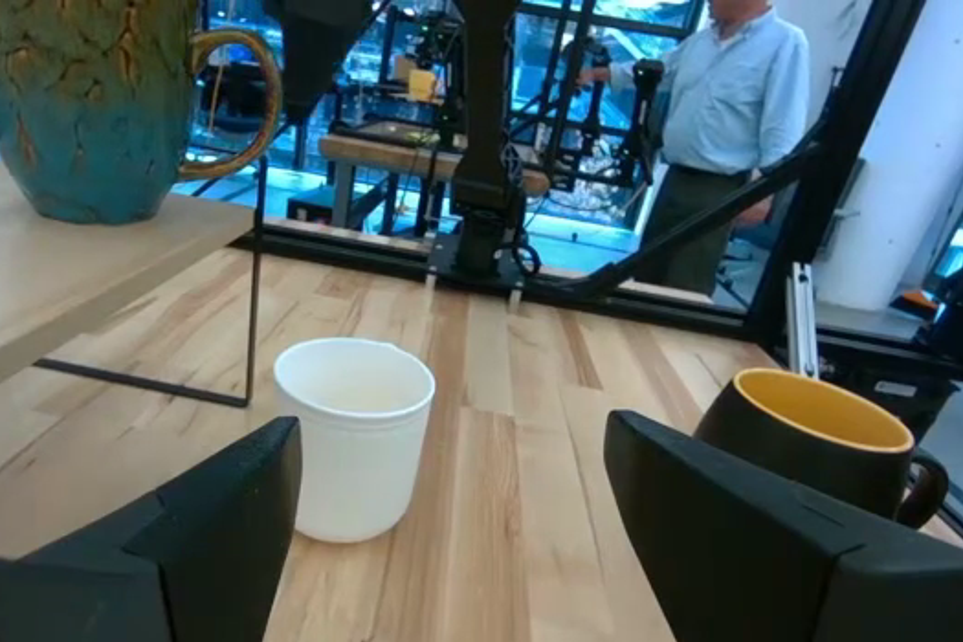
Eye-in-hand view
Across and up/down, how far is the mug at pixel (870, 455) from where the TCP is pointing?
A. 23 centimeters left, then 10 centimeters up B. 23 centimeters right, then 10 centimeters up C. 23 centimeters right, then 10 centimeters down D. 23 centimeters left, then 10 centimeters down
C.
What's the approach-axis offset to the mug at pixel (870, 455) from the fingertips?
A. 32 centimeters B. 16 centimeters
B.
